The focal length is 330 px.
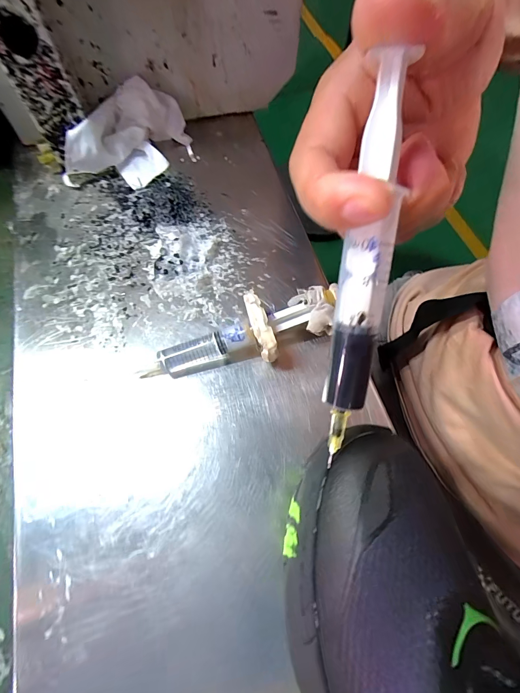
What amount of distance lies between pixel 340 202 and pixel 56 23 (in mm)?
299

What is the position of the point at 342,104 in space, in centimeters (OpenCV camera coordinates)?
(2.9, -8.5, 11.5)

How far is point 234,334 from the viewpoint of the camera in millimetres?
214

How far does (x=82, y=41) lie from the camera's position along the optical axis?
255mm

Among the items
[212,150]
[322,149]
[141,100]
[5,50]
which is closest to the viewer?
[322,149]

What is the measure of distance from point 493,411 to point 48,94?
429mm

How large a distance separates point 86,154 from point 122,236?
78 mm

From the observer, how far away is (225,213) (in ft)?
0.934

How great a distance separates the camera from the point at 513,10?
20.2cm

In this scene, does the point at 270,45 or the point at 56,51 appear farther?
the point at 270,45

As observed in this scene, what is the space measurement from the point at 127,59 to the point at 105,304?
0.210 m

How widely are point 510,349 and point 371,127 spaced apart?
0.189 metres

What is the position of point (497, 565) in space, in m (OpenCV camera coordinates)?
(0.235, 0.217, 0.323)

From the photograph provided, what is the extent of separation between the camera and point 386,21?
3.20 inches

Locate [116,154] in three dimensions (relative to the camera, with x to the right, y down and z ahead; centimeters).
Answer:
(-12.9, -17.3, 29.4)

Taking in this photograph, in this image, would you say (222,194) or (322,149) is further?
(222,194)

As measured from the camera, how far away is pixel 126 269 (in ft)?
0.847

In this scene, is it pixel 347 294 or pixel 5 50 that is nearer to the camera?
pixel 347 294

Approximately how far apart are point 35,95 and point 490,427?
0.443 metres

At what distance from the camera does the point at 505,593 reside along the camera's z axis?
314 mm

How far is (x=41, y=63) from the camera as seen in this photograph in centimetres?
22.9

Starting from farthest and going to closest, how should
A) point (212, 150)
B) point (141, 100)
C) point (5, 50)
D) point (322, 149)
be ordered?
point (212, 150) > point (141, 100) > point (5, 50) > point (322, 149)

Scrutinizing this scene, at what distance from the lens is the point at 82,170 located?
28.7 centimetres
